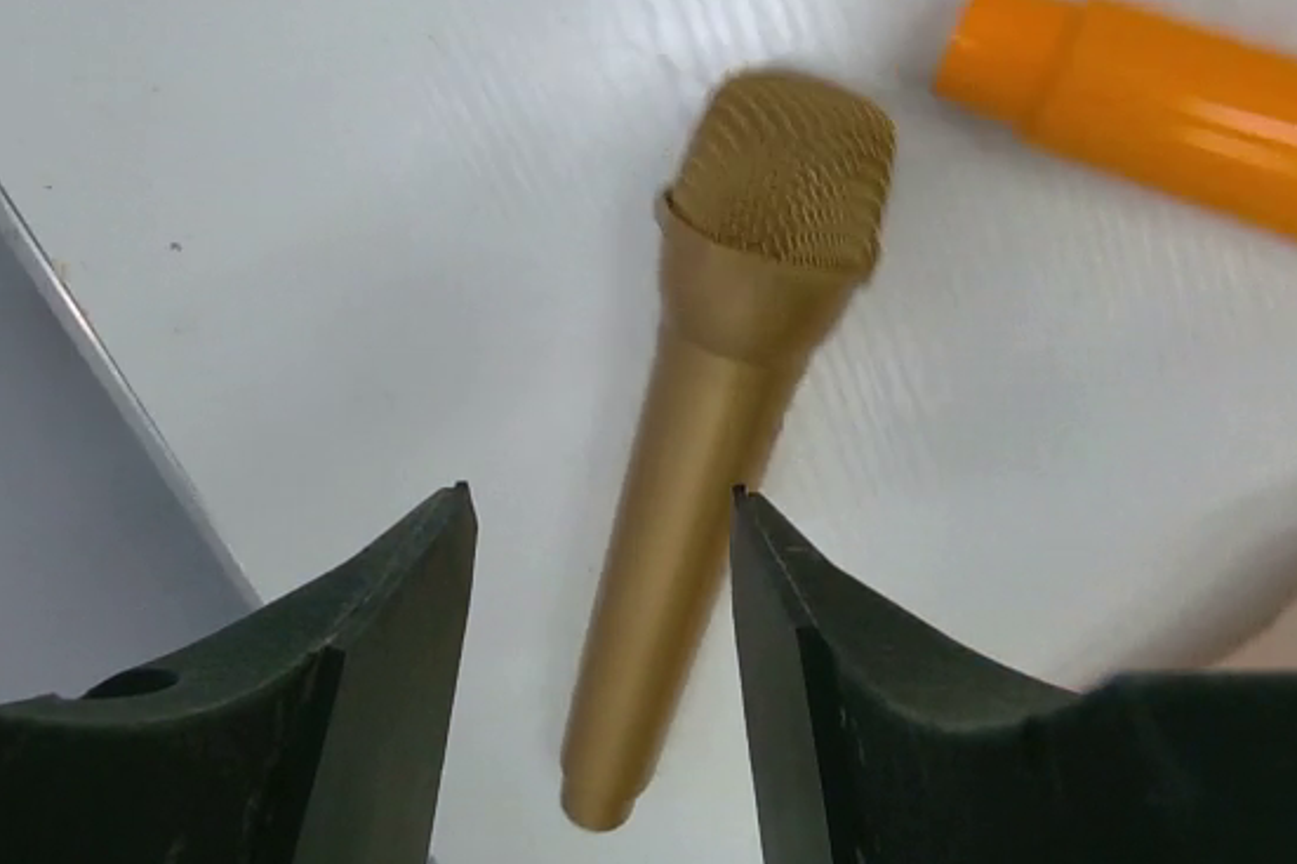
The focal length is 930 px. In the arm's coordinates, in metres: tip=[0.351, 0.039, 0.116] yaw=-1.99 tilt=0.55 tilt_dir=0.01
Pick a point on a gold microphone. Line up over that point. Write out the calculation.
Gold microphone: pixel (719, 432)
Going straight down, the gripper lands at: (683, 379)
Gap right in the picture ≈ 0.009 m
Gap up in the picture ≈ -0.012 m
Picture right, in the arm's axes = (cos(yaw), sin(yaw)) = (cos(-1.99), sin(-1.99)) = (-0.407, -0.913)
Picture up, in the arm's axes = (-sin(yaw), cos(yaw)) = (0.913, -0.407)
Move = gap right × picture right + gap up × picture up = 0.009 × (-0.407, -0.913) + (-0.012) × (0.913, -0.407) = (-0.015, -0.003) m
Goal = tip + move = (0.351, 0.039) + (-0.015, -0.003) = (0.336, 0.036) m
Distance to move = √((-0.015)² + (-0.003)²) = 0.015 m
Lined up already (within 0.02 m)? 0.015 < 0.02, so yes
